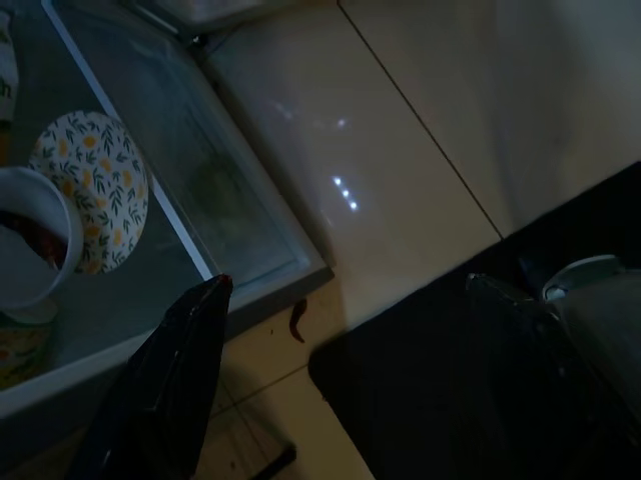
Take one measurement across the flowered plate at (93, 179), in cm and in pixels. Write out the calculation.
Actual size ≈ 18.0 cm
Endpoints: (64, 115), (128, 256)
Size in pixels = sqrt((128 - 64)^2 + (256 - 115)^2) = 155 px
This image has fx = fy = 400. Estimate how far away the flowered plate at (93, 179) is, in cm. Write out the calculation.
Depth = focal length * actual size / size in pixels = 400 * 18.0 / 155 = 46.5 cm
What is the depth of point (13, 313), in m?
0.435
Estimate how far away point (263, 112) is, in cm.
72.7
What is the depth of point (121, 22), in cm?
56.0
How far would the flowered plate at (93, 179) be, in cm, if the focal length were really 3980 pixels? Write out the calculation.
Depth = focal length * actual size / size in pixels = 3980 * 18.0 / 155 = 462.2 cm
